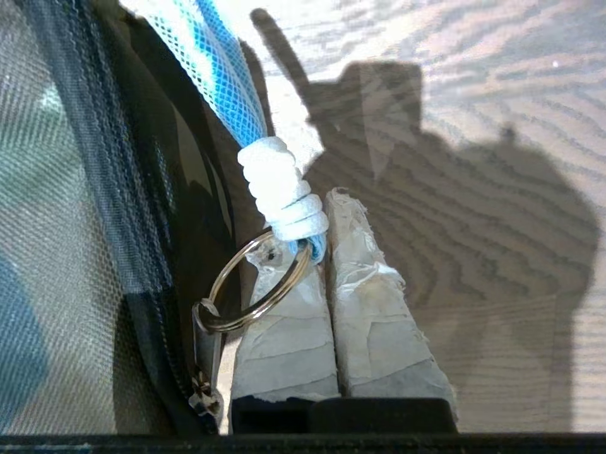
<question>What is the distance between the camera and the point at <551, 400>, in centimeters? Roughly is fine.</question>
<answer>30</answer>
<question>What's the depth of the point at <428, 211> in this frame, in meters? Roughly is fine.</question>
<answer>0.26</answer>
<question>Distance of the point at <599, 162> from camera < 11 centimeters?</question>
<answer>no</answer>
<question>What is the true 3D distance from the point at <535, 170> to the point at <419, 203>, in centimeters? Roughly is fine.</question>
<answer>7</answer>
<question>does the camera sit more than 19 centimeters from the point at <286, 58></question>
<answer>yes</answer>
